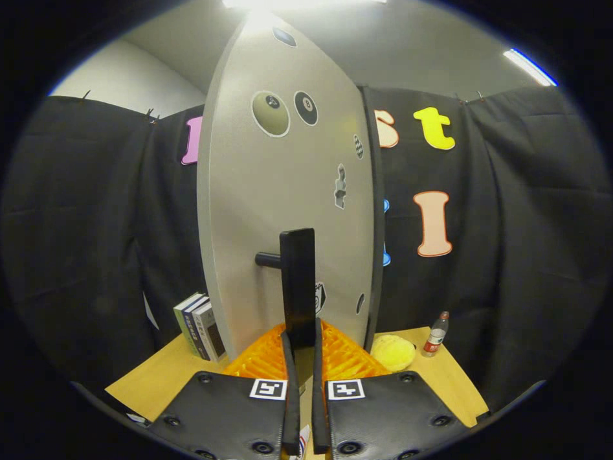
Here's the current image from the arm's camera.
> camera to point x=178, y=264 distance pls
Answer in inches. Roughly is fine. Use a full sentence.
Point x=178, y=264 appears at a camera distance of 35 inches.
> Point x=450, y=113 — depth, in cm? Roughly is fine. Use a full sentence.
Relative to the camera, point x=450, y=113 sits at a depth of 87 centimetres.
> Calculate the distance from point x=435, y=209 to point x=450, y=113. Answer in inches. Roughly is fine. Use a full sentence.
The distance of point x=435, y=209 from point x=450, y=113 is about 29 inches.
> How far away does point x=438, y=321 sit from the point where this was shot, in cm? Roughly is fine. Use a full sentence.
From the lens, point x=438, y=321 is about 68 centimetres away.
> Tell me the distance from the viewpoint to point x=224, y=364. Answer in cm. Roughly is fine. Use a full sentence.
The camera is separated from point x=224, y=364 by 56 centimetres.
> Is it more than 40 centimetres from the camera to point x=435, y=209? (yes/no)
Yes
